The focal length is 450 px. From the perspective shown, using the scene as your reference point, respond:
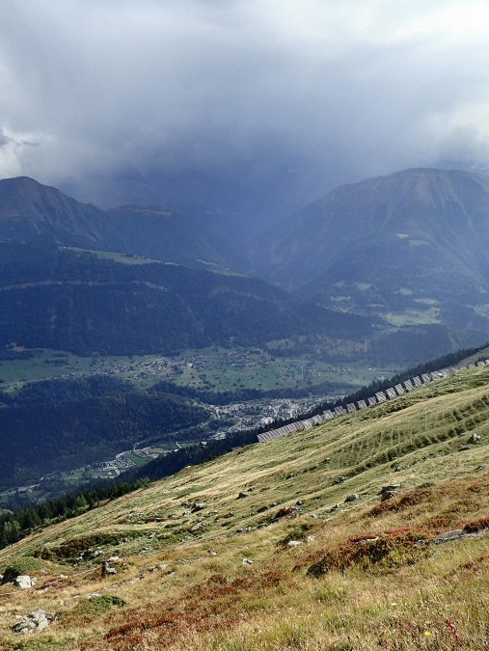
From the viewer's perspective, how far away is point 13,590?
36720 millimetres

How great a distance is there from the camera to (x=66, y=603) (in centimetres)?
2920

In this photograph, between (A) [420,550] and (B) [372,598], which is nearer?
(B) [372,598]

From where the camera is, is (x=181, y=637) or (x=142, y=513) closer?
(x=181, y=637)

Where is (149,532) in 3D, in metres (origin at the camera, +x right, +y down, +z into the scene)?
(-11.30, 25.17, 55.49)

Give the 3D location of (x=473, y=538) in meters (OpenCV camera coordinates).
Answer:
(9.46, 8.91, 18.35)

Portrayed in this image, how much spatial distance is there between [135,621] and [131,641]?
4869 mm

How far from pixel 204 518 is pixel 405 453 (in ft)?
85.7

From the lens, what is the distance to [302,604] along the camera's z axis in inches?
650

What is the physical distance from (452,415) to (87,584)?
4839 centimetres

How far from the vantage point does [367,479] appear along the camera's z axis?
162ft

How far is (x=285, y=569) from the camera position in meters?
24.7

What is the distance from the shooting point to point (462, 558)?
15.7 metres

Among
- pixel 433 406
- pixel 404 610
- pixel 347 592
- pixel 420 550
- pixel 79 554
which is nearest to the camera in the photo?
pixel 404 610

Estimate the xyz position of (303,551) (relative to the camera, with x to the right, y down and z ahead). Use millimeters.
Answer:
(3685, 14052, 27981)

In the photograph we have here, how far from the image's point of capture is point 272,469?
80014 mm

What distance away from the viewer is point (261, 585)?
22616 mm

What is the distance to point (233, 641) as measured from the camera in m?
12.3

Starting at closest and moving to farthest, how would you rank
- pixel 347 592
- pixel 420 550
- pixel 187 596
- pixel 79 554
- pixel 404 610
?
pixel 404 610 < pixel 347 592 < pixel 420 550 < pixel 187 596 < pixel 79 554

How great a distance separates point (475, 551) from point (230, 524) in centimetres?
3784

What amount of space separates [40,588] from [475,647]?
3899 cm

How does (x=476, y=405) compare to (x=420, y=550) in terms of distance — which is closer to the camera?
(x=420, y=550)

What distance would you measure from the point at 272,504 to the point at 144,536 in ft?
51.0
